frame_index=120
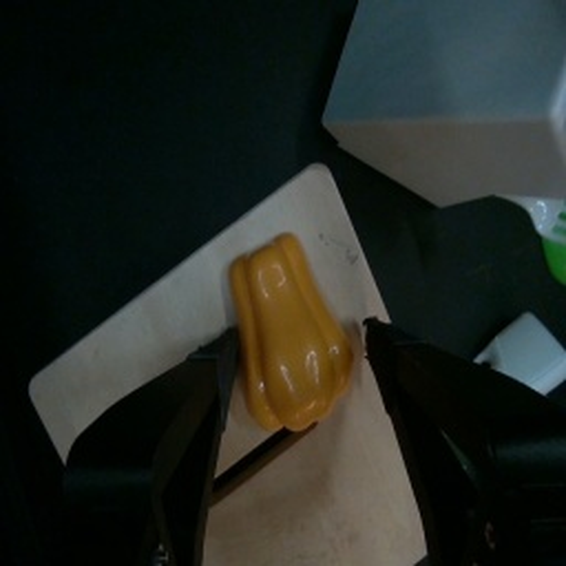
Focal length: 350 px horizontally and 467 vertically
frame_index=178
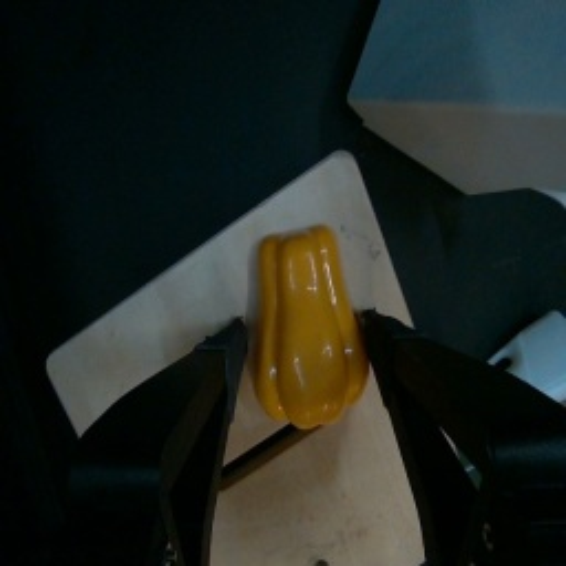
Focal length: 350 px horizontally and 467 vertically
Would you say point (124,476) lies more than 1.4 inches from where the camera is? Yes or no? yes
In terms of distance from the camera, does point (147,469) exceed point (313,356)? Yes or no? no
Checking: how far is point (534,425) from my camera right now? 2.8 inches
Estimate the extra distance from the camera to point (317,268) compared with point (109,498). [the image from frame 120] 3.3 inches
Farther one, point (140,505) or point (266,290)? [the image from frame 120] point (266,290)
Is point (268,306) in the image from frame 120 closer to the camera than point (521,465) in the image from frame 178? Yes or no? no
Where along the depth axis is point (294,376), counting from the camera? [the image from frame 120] 5.3 inches
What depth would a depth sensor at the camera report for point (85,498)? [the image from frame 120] 2.8 inches
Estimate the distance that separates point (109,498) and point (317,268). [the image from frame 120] 4.1 inches
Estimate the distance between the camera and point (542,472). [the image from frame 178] 2.8 inches
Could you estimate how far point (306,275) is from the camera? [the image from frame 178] 5.4 inches
